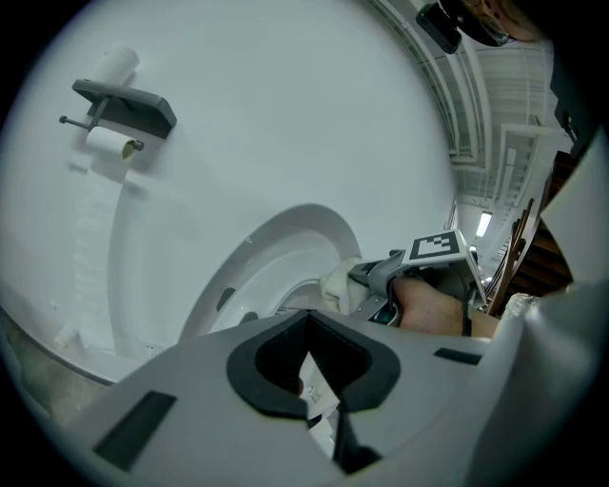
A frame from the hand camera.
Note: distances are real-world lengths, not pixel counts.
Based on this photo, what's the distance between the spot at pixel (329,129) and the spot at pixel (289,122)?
12.8 cm
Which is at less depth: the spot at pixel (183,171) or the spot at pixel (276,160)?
the spot at pixel (183,171)
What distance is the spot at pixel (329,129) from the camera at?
35.4 cm
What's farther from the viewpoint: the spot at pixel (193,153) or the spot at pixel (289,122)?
the spot at pixel (289,122)
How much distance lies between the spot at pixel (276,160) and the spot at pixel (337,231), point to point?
22.3 cm
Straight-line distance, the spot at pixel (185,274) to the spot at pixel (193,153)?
26.8 cm
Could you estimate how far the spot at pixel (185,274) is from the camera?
27.4 cm
